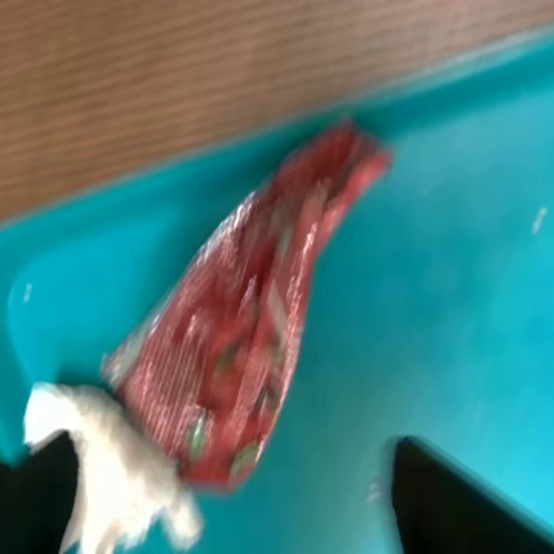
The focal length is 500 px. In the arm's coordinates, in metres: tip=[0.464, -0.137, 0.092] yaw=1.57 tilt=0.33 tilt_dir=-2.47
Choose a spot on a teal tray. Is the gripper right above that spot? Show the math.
Teal tray: at (517, 333)
Going straight down, the gripper lands at: (281, 336)
Error right in the picture ≈ 0.078 m
Error up in the picture ≈ 0.002 m
Picture right, in the arm's axes = (cos(yaw), sin(yaw)) = (cos(1.57), sin(1.57)) = (0.001, 1.000)
Picture up, in the arm's axes = (-sin(yaw), cos(yaw)) = (-1.000, 0.001)
Move = error right × picture right + error up × picture up = 0.078 × (0.001, 1.000) + 0.002 × (-1.000, 0.001) = (-0.002, 0.078) m
New position = tip + move = (0.464, -0.137) + (-0.002, 0.078) = (0.462, -0.059) m
Distance to move = √((-0.002)² + 0.078²) = 0.078 m
Lined up (within 0.02 m)? 0.078 ≥ 0.02, so no
